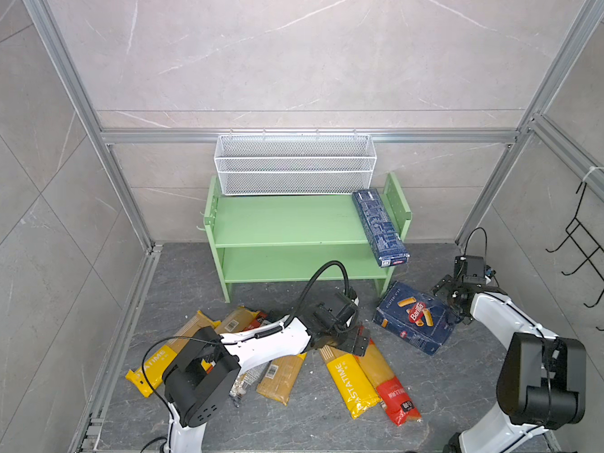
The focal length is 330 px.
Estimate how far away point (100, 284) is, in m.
0.990
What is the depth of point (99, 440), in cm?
80.7
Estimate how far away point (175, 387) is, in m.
0.499
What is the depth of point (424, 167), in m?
1.031
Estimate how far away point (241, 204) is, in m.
0.955
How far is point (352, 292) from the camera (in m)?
0.806
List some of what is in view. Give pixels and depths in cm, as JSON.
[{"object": "white wire mesh basket", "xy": [240, 170], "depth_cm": 101.9}]
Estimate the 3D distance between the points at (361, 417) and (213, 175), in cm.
74.7
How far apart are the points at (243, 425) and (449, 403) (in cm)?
53.9
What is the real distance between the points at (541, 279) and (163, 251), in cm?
120.6
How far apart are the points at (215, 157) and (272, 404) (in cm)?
66.3
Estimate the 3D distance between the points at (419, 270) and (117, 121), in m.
1.045
